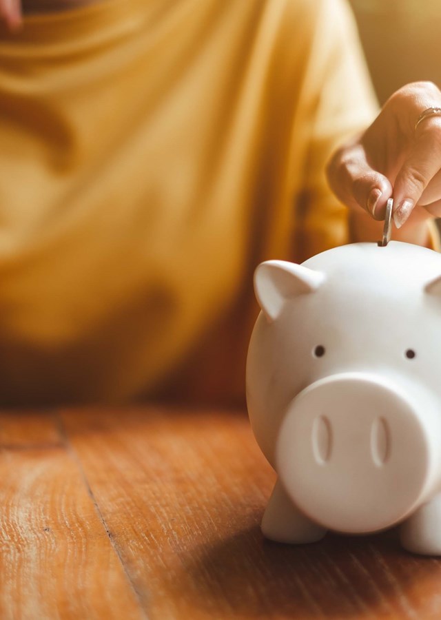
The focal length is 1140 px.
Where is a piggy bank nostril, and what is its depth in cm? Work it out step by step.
Location: (380, 441)
Edges: (380, 417), (380, 466)
Span in the image = 466 − 417 = 49 px
Real span ≈ 1.6 cm
Distance from the camera = focal length × real span / span in the image = 1140 × 1.6 / 49 = 37.2 cm
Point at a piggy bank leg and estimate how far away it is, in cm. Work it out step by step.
Location: (288, 521)
Edges: (268, 503), (315, 541)
Span in the image = √((315 − 268)² + (541 − 503)²) = 60 px
Real span ≈ 2.3 cm
Distance from the camera = focal length × real span / span in the image = 1140 × 2.3 / 60 = 43.7 cm
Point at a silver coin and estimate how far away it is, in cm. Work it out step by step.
Location: (387, 224)
Edges: (384, 246), (391, 198)
Span in the image = √((391 − 384)² + (246 − 198)²) = 49 px
Real span ≈ 1.8 cm
Distance from the camera = focal length × real span / span in the image = 1140 × 1.8 / 49 = 41.9 cm
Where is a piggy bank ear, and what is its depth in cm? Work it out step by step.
Location: (282, 284)
Edges: (255, 295), (319, 271)
Span in the image = √((319 − 255)² + (295 − 271)²) = 68 px
Real span ≈ 2.5 cm
Distance from the camera = focal length × real span / span in the image = 1140 × 2.5 / 68 = 41.9 cm
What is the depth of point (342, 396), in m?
0.38
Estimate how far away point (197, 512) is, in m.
0.46
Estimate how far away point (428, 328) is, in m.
0.39
